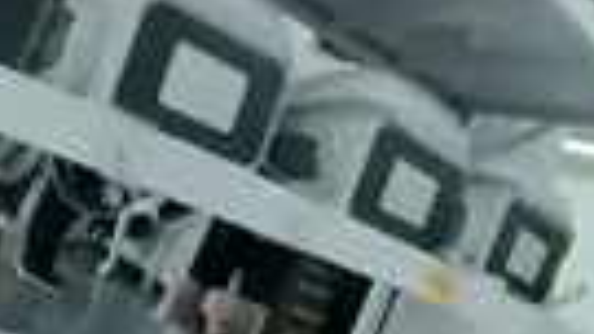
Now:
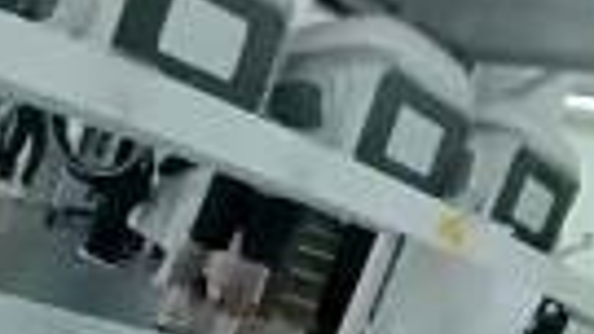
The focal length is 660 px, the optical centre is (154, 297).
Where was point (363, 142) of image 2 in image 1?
[357, 196]
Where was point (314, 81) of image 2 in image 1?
[311, 133]
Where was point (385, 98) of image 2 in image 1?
[380, 152]
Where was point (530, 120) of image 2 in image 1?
[524, 173]
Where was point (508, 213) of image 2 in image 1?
[501, 265]
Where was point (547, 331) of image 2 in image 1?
out of view
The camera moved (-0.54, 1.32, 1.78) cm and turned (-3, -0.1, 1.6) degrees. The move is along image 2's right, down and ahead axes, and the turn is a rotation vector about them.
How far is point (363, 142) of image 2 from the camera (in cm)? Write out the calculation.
Match in image 1: (357, 196)
Lens distortion: too large to triangulate
Estimated depth ≈ 87.9 cm
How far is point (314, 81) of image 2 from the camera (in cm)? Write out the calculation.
Match in image 1: (311, 133)
Lens distortion: too large to triangulate
Estimated depth ≈ 88.8 cm
